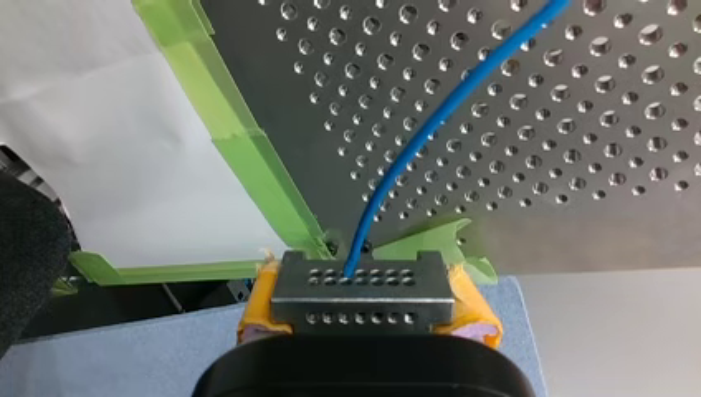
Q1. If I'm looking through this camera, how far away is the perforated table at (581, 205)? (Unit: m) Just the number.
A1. 0.296

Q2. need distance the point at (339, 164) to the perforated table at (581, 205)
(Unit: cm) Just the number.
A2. 15.0

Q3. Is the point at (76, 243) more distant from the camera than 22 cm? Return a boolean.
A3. True

